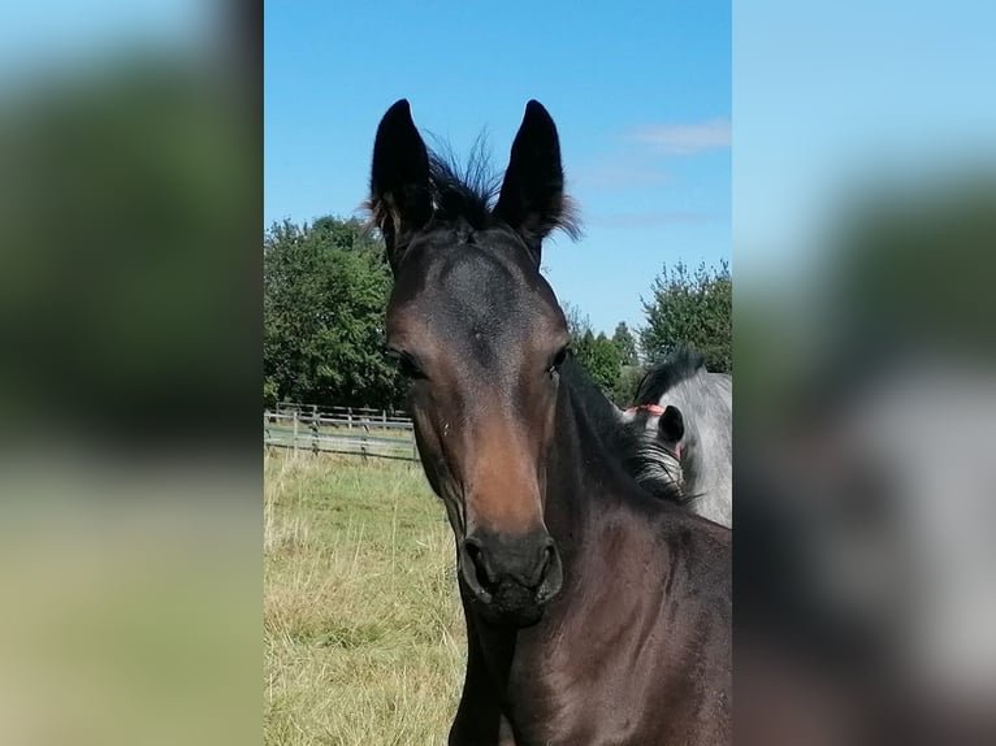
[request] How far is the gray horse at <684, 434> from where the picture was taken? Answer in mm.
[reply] Estimated at 4098 mm.
